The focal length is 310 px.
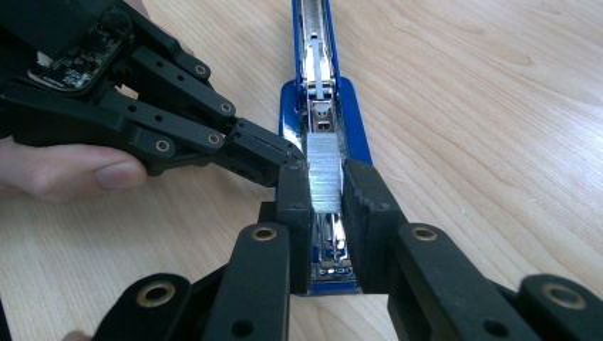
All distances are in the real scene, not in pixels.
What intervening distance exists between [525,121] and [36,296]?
301mm

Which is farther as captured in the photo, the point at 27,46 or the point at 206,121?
the point at 206,121

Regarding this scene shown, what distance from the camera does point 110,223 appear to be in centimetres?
17.7

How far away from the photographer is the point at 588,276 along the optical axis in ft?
0.50

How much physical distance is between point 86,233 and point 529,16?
1.142 ft

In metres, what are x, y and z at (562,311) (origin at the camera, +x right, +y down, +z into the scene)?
(0.042, 0.023, 0.049)

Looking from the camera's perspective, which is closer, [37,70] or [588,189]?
[37,70]

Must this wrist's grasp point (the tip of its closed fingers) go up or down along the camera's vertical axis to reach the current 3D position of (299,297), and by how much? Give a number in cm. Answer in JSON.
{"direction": "down", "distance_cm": 5.7}

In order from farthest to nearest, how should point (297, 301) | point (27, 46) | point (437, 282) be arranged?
point (297, 301) → point (27, 46) → point (437, 282)

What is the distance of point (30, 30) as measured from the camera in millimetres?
96

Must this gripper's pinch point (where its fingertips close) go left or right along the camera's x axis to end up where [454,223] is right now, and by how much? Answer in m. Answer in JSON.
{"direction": "right", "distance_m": 0.075}

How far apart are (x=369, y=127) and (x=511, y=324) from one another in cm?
16.3

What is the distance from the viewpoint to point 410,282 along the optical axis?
0.06 meters

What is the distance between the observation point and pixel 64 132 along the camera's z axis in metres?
0.11

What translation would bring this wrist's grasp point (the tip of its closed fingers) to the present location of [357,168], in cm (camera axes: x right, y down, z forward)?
(0.8, -0.7, -2.0)

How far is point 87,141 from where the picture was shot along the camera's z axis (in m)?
0.11

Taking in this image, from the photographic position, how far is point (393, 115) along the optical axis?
0.668 ft

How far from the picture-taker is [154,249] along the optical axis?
0.555ft

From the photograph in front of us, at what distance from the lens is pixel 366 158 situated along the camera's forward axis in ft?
0.58

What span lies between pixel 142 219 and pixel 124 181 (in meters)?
0.07

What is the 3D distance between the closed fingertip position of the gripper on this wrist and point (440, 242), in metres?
0.05

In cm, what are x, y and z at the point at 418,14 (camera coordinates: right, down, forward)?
(9.5, -12.6, 24.8)

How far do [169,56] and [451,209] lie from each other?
0.16m

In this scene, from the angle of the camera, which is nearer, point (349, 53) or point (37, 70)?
point (37, 70)

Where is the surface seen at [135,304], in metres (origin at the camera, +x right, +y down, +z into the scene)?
(-0.028, 0.023, 0.052)

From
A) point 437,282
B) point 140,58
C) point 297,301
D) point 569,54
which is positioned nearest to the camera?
point 437,282

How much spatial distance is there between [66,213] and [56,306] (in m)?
0.05
